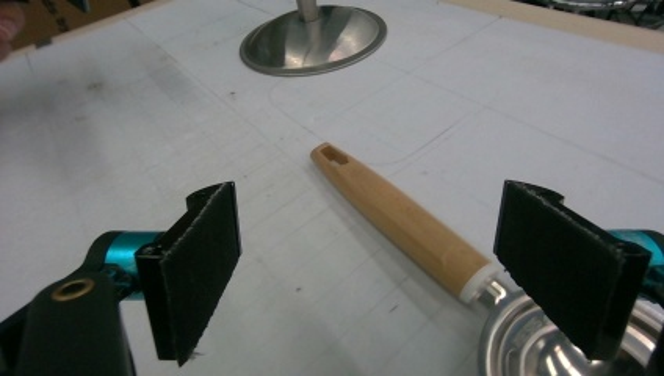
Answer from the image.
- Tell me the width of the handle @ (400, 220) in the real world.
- 21 mm
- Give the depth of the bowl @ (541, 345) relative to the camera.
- 116 mm
